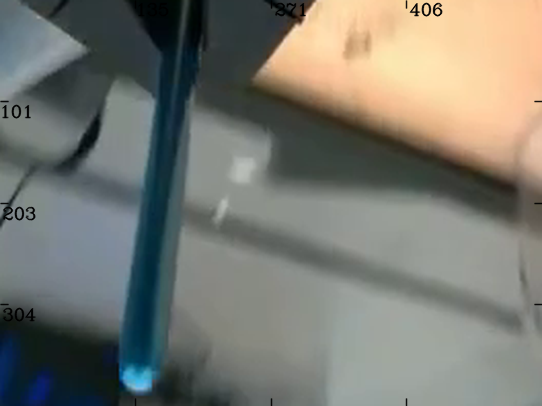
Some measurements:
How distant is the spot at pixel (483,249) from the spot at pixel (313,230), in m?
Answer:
0.45 m
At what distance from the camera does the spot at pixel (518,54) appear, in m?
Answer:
0.31 m
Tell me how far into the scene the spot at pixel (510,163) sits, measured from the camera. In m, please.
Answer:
0.37 m
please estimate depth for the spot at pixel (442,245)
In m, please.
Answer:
1.74 m
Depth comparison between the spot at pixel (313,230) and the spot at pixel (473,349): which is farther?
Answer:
the spot at pixel (473,349)
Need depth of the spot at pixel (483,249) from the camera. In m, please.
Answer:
1.74 m
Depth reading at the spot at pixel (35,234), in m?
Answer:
1.86 m
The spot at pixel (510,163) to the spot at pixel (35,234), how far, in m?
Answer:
1.69 m
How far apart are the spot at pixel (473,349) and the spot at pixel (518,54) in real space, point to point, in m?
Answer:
1.97 m
